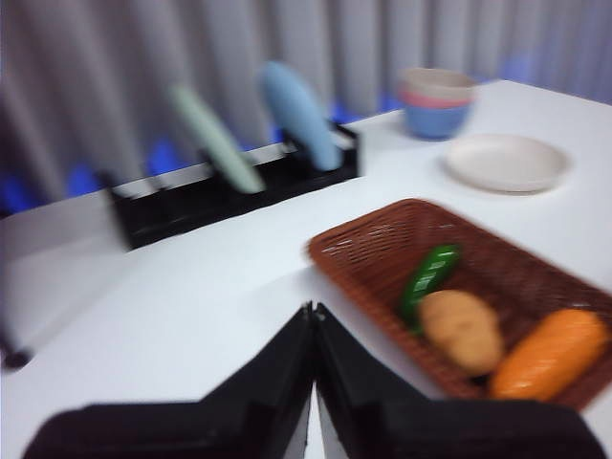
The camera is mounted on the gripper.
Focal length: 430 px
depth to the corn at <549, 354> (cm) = 34.9
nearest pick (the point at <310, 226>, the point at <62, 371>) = point at <62, 371>
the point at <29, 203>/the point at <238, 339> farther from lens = point at <29, 203>
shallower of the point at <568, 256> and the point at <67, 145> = point at <568, 256>
